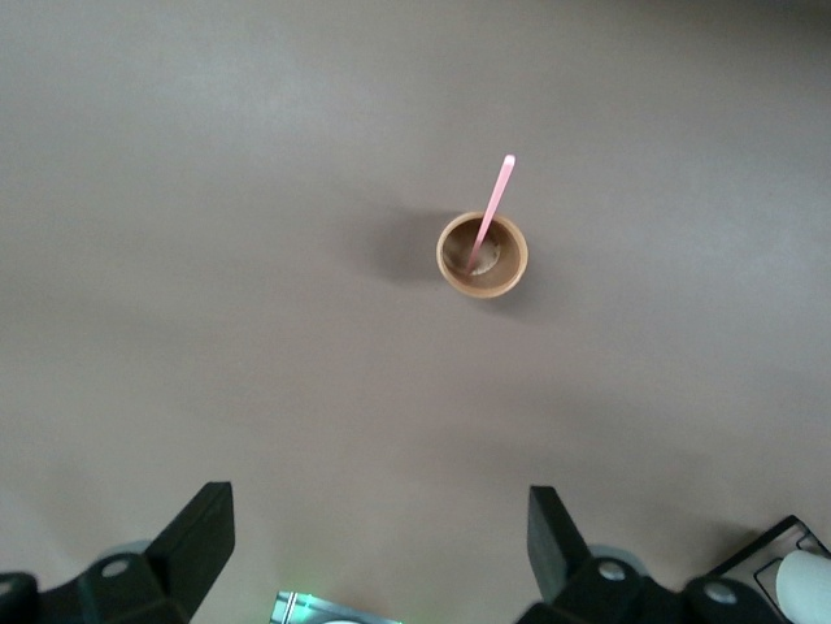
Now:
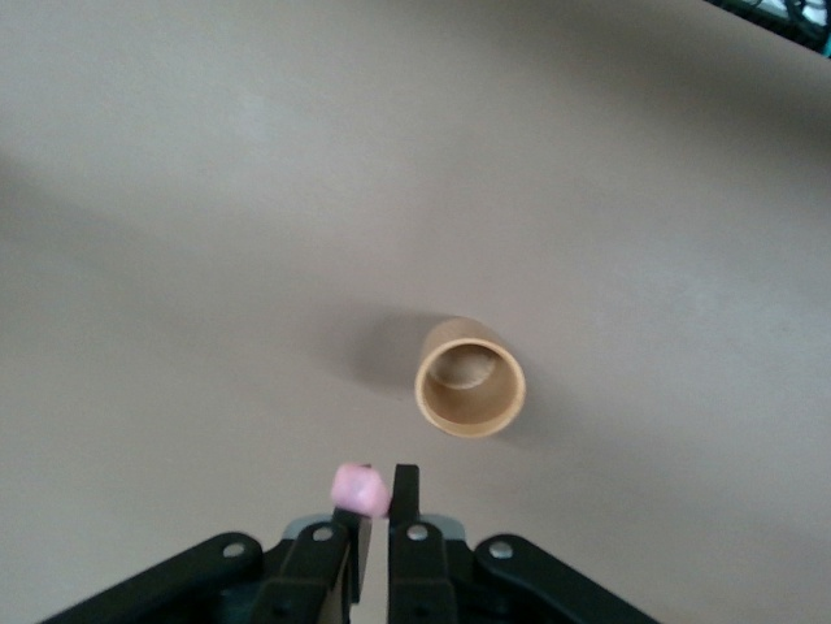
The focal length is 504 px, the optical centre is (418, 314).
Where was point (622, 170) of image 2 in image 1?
[613, 65]
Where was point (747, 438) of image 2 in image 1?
[737, 297]
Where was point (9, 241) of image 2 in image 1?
[77, 182]
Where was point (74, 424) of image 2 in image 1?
[151, 340]
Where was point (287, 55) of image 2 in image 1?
out of view
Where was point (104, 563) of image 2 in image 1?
[190, 458]
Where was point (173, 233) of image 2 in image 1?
[220, 160]
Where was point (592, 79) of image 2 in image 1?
out of view
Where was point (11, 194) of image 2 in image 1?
[73, 139]
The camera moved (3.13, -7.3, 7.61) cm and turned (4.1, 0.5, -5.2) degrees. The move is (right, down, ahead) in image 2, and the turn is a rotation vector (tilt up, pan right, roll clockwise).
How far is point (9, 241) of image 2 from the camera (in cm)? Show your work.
Match in image 1: (77, 182)
Lens distortion: small
Corrected for the turn = (77, 182) rotated by (-4.1, -0.5, 5.2) degrees = (88, 189)
Disparity in x = 88 - 9 = 79 px
Pixels from centre = 88 - 418 = -330 px
Depth = (focal length · move right - pixels from centre · move ahead) / disparity = (504 · 3.13 - (-330) · 7.61) / 79 = (1577.52 - (-2511.3)) / 79 = 4088.82 / 79 = 51.8 cm
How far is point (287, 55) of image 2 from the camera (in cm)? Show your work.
Match in image 1: out of view, so can't triangulate
Depth ≈ 48.1 cm
